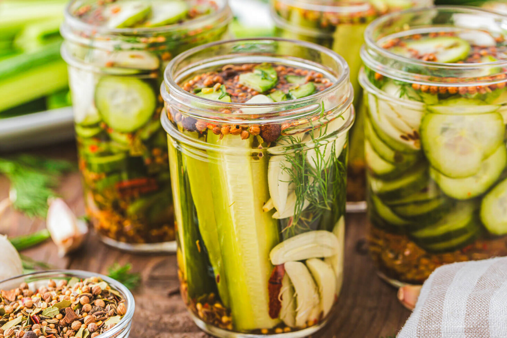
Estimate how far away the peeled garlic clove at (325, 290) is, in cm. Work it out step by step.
Endpoints: (308, 259), (326, 314)
True size ≈ 2.8 cm
Size in pixels = √((326 − 308)² + (314 − 259)²) = 58 px
Focal length ≈ 1290 px
Distance = focal length × true size ÷ size in pixels = 1290 × 2.8 ÷ 58 = 62.3 cm
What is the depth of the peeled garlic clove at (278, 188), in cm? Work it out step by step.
Endpoints: (284, 156), (280, 214)
True size ≈ 2.6 cm
Size in pixels = √((284 − 280)² + (214 − 156)²) = 58 px
Distance = focal length × true size ÷ size in pixels = 1290 × 2.6 ÷ 58 = 57.8 cm
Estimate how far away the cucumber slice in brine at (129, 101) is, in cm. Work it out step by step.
Endpoints: (95, 104), (156, 104)
True size ≈ 3.1 cm
Size in pixels = 156 − 95 = 61 px
Distance = focal length × true size ÷ size in pixels = 1290 × 3.1 ÷ 61 = 65.6 cm
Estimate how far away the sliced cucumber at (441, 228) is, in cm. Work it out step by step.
Endpoints: (419, 242), (474, 207)
True size ≈ 3.2 cm
Size in pixels = √((474 − 419)² + (242 − 207)²) = 65 px
Distance = focal length × true size ÷ size in pixels = 1290 × 3.2 ÷ 65 = 63.5 cm
